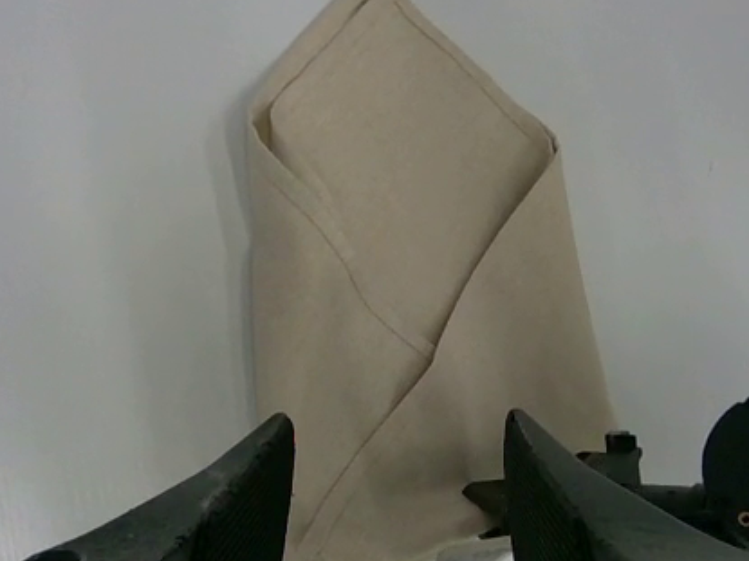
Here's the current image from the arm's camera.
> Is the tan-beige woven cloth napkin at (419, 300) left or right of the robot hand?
right
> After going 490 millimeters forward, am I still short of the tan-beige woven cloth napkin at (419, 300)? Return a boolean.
false
